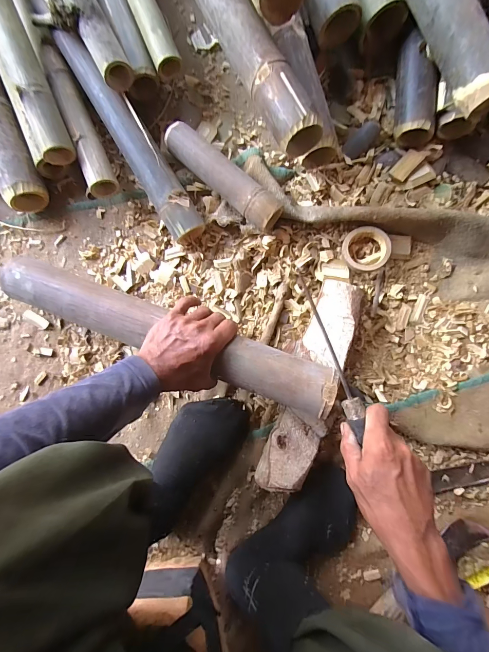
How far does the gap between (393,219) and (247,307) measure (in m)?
0.268

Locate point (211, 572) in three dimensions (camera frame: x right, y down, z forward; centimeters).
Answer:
(-5.5, 40.6, 50.5)

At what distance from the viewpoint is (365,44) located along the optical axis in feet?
1.682

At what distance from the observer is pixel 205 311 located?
439 millimetres

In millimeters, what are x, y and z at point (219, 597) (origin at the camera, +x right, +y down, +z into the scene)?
(-41, 441, 497)

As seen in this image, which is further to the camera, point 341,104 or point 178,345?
point 341,104

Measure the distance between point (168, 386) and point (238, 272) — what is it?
22.4cm

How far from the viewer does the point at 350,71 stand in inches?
20.31

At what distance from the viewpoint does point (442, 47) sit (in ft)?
1.371

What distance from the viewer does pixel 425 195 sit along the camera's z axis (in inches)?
19.80

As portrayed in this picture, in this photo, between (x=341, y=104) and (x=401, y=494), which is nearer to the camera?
(x=401, y=494)

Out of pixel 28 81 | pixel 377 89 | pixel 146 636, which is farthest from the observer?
pixel 377 89

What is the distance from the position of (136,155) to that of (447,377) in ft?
2.015

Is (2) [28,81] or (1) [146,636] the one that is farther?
(2) [28,81]

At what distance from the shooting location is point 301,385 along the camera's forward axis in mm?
403

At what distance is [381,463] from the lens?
1.085 feet

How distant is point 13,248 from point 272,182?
0.473 meters

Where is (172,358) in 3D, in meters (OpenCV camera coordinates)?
(-0.092, 0.041, 0.392)

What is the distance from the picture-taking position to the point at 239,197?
482 millimetres

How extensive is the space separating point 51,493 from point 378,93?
2.276 ft

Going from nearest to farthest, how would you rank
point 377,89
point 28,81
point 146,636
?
point 146,636, point 28,81, point 377,89

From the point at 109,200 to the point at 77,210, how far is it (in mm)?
61

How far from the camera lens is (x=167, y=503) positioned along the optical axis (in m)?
0.408
